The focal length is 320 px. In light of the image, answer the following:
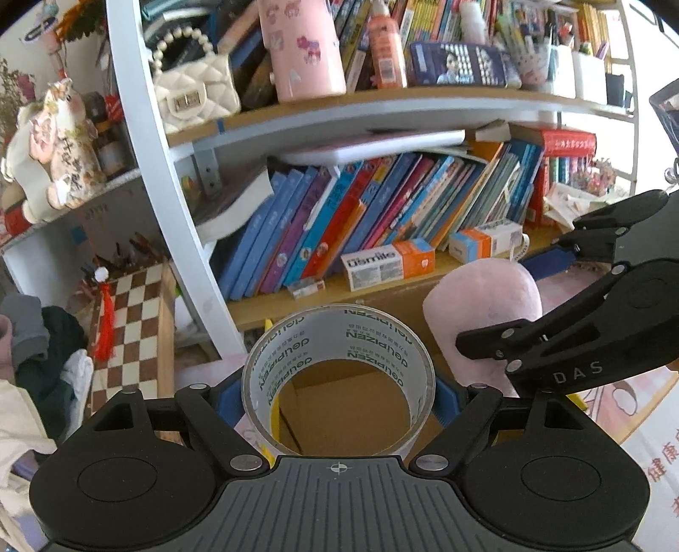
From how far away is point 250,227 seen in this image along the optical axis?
474 millimetres

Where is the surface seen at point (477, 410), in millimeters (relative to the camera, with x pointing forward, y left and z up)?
(79, -39, -33)

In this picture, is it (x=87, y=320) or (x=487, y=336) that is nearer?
(x=487, y=336)

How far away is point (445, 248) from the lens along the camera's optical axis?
21.88 inches

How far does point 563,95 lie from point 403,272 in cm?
43.0

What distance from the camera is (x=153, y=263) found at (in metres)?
0.436

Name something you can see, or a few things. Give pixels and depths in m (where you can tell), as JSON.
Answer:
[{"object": "chessboard", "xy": [132, 323], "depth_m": 0.382}, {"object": "plush", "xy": [484, 306], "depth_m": 0.168}, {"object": "open cardboard box", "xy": [352, 408], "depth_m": 0.360}, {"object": "bookshelf", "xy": [382, 106]}]

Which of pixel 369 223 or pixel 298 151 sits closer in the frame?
pixel 298 151

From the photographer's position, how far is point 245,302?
521mm

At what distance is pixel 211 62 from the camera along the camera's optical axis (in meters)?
0.281

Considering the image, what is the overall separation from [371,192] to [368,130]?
0.188 m

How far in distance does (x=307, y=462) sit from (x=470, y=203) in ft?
1.829

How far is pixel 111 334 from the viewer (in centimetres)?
37.3

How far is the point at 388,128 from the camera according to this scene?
0.536m

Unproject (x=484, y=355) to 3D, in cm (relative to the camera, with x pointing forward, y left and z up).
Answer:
(15.8, -7.8, -3.4)

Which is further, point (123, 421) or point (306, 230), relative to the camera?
point (306, 230)

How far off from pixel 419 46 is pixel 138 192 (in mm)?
618

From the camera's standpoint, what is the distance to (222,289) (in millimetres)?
511
